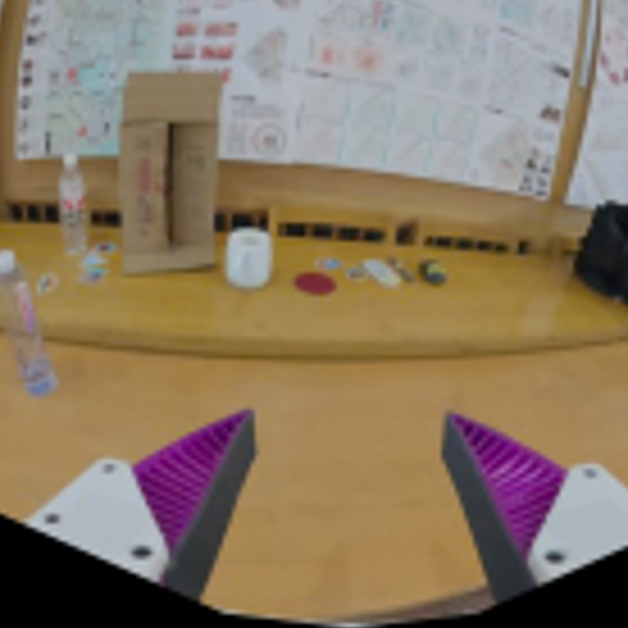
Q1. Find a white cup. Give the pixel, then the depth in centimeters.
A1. (248,261), 74 centimetres

